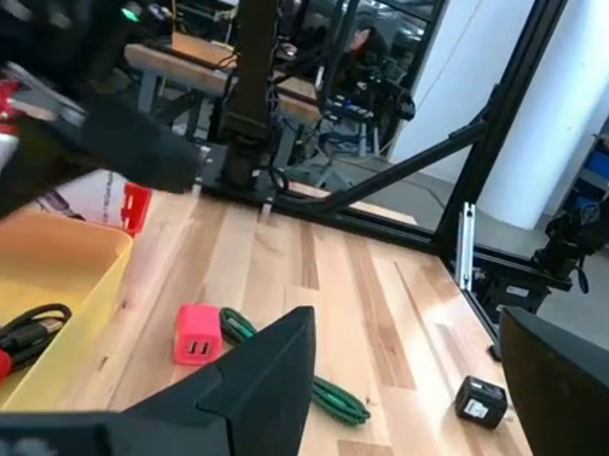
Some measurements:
Aligning with the pink charger block. Lateral correction? Vertical correction (cm)?
14.5 cm to the left; 13.7 cm down
Could you work out how far sideways the hand must move to line up with the white carded package at (88, 199) (cm)?
27.1 cm to the left
quick check: the yellow bin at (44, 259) left or right of the tool tip
left
Along the gripper's pointing direction, how far is the fingertip plane from the yellow bin (cm)?
roughly 26.8 cm
